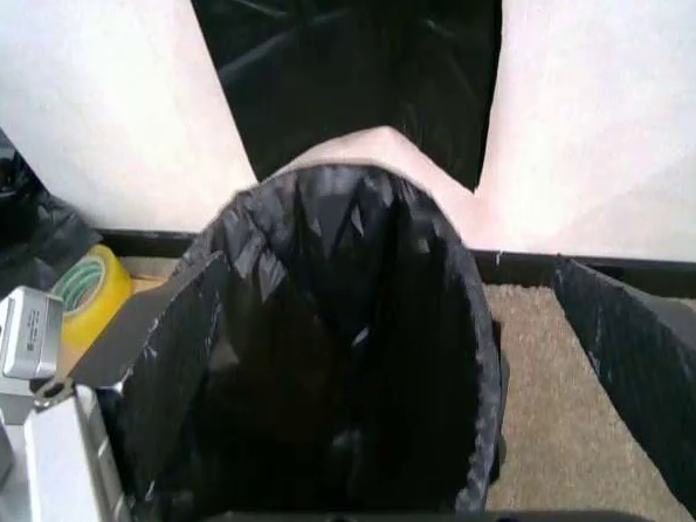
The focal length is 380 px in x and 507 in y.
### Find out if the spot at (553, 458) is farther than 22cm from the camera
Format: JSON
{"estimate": true}

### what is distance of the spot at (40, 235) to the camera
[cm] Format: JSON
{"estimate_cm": 64.2}

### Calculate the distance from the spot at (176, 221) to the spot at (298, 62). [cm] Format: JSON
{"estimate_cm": 38.8}

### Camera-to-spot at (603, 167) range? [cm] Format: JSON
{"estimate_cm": 41.9}

